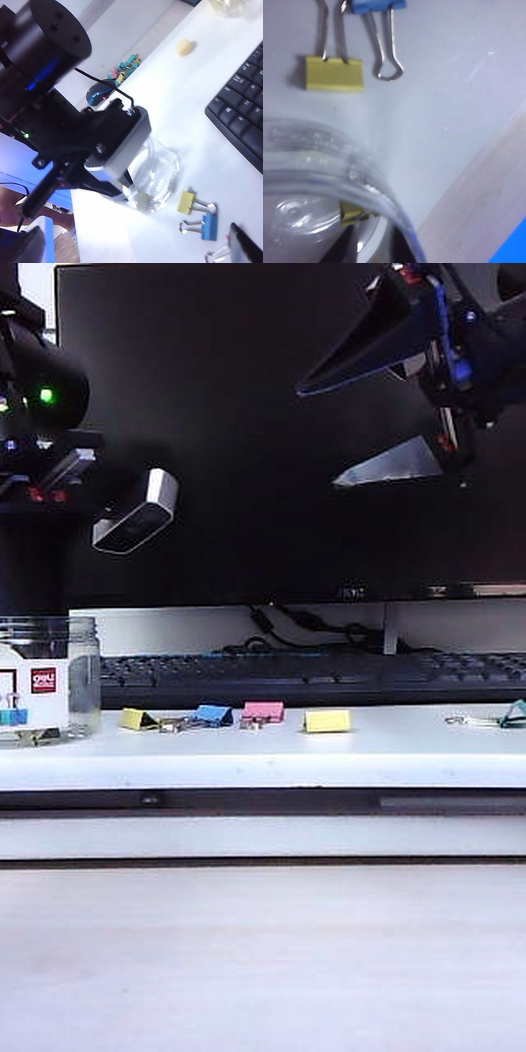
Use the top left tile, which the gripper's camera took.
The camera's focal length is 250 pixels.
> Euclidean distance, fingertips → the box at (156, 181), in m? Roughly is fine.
0.27 meters
